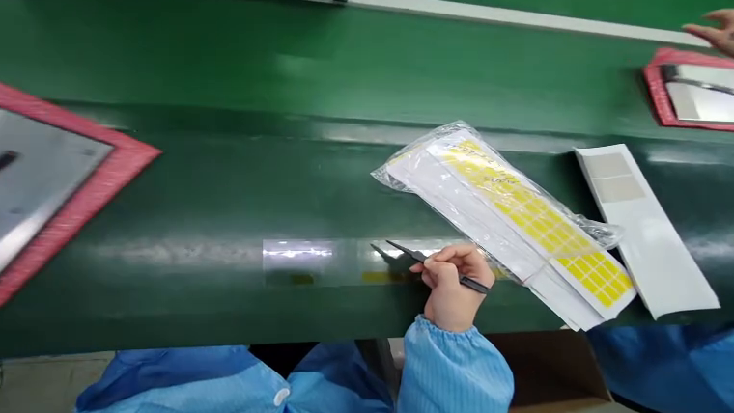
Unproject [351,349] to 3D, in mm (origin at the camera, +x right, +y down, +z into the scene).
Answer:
(-26, 306, 468)

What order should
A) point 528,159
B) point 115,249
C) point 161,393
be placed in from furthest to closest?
point 528,159, point 161,393, point 115,249

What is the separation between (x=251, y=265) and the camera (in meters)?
0.311

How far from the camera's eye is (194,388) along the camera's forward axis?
0.308 m

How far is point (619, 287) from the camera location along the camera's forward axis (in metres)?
0.417

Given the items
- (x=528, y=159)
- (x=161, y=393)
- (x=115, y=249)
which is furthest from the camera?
(x=528, y=159)

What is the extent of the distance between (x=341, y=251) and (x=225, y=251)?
12.8 cm

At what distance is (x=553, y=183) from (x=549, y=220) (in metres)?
0.090

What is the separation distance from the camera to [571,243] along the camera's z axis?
41.8 centimetres

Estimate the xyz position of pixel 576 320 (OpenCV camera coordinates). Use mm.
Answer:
(249, 183, 390)

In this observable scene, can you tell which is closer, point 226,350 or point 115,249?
point 115,249

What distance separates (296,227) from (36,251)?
0.259 meters

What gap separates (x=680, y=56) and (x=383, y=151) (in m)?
0.588

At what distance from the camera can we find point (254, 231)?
12.56 inches

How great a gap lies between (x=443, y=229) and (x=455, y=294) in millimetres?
123

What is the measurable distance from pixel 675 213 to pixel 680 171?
0.288ft

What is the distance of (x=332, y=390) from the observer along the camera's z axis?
1.174ft

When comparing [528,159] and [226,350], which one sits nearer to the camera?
[226,350]

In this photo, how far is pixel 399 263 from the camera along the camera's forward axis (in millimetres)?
354

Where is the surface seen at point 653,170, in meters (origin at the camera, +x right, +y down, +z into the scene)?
(0.433, -0.071, 0.531)

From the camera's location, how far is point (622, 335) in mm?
610

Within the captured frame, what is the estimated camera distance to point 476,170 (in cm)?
41.1
